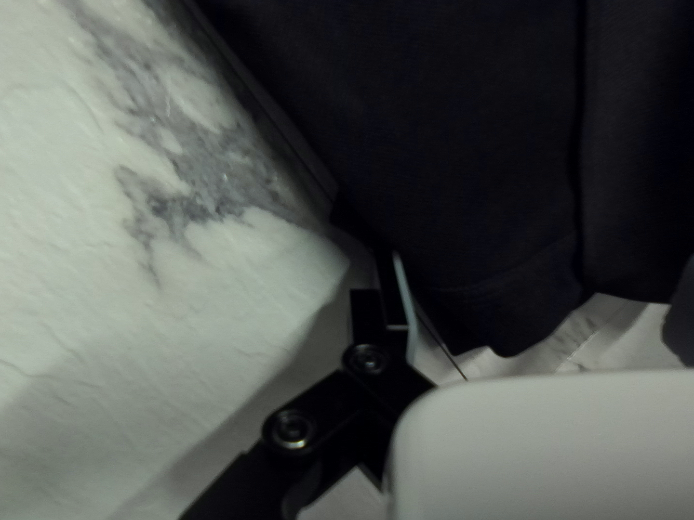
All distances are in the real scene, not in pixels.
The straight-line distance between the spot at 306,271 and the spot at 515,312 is 0.063 m.
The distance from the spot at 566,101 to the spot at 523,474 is 0.102 m.
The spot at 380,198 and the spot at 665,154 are 0.085 m apart.
